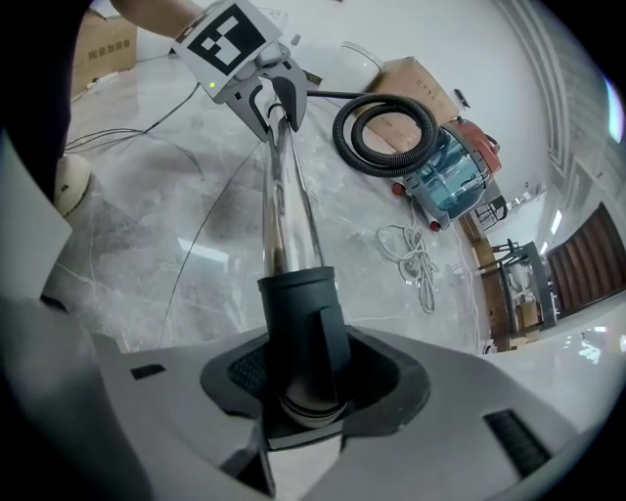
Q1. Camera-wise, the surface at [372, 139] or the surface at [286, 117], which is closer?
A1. the surface at [286, 117]

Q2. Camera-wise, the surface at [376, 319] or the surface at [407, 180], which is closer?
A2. the surface at [376, 319]

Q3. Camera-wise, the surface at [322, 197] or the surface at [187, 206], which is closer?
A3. the surface at [187, 206]

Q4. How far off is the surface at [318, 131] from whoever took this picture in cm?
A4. about 44.8 cm

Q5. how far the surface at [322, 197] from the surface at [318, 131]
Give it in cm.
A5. about 35.1 cm

